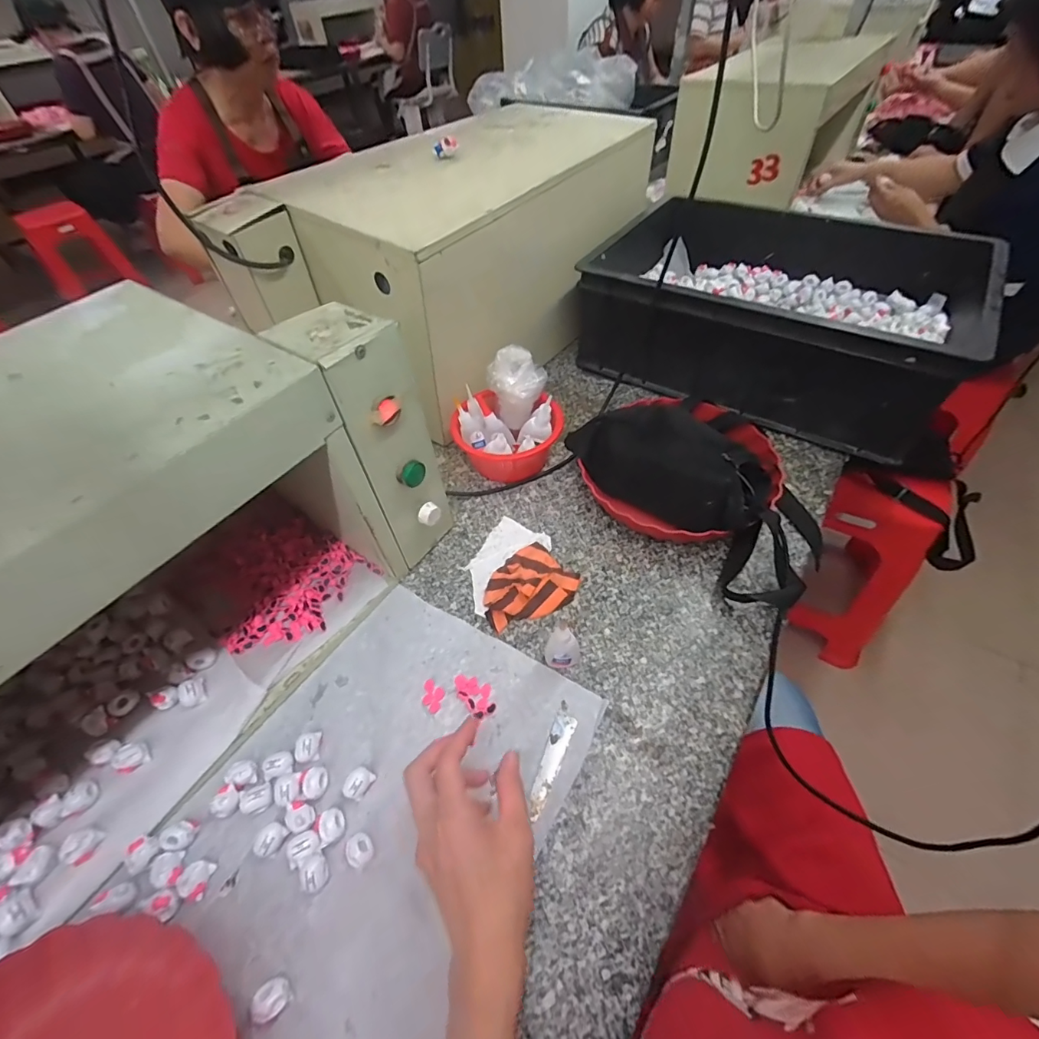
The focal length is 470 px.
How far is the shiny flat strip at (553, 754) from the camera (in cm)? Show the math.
Opposite edges: (570, 715), (530, 819)
True size: about 10.4 cm
Size in the image = sqrt((570 - 530)^2 + (819 - 715)^2) = 111 px
Depth = focal length * true size / size in the image = 470 * 10.4 / 111 = 44.0 cm
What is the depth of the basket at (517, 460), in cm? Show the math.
Opposite edges: (449, 431), (563, 431)
True size: about 15.9 cm
Size in the image = 563 - 449 = 114 px
Depth = focal length * true size / size in the image = 470 * 15.9 / 114 = 65.6 cm
